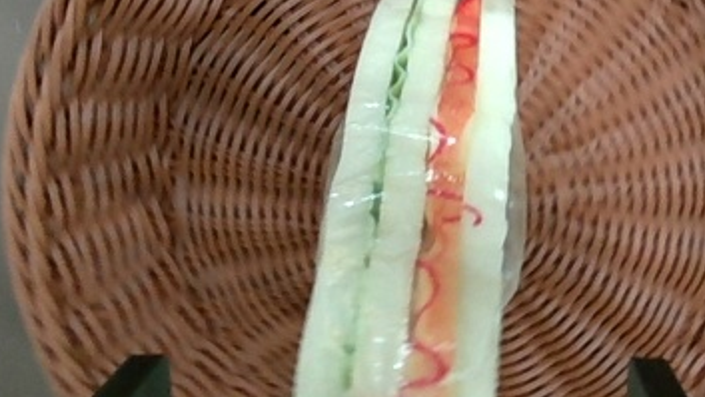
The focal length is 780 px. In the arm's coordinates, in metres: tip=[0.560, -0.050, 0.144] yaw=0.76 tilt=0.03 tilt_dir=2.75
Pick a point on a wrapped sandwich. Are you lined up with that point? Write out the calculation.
Wrapped sandwich: pixel (412, 254)
Going straight down, the gripper lands at: (415, 314)
Error right in the picture ≈ -0.002 m
Error up in the picture ≈ 0.011 m
Picture right, in the arm's axes = (cos(yaw), sin(yaw)) = (cos(0.76), sin(0.76)) = (0.725, 0.689)
Picture up, in the arm's axes = (-sin(yaw), cos(yaw)) = (-0.689, 0.725)
Move = error right × picture right + error up × picture up = -0.002 × (0.725, 0.689) + 0.011 × (-0.689, 0.725) = (-0.009, 0.007) m
Target = tip + move = (0.560, -0.050) + (-0.009, 0.007) = (0.551, -0.043) m
Distance to move = √((-0.009)² + 0.007²) = 0.011 m
Lined up (within 0.02 m)? 0.011 < 0.02, so yes
